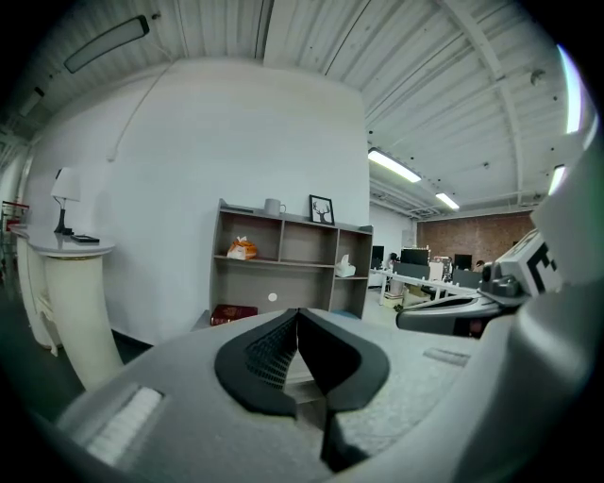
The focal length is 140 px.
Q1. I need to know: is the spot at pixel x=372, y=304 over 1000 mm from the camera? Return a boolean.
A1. True

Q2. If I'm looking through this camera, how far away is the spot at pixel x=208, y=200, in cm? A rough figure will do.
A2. 69 cm

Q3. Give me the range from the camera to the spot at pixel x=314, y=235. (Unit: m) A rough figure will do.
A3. 0.87 m

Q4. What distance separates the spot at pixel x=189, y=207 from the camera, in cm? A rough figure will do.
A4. 66 cm

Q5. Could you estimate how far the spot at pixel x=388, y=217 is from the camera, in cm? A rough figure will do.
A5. 451 cm

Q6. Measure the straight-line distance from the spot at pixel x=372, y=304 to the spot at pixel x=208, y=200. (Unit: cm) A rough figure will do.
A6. 342 cm

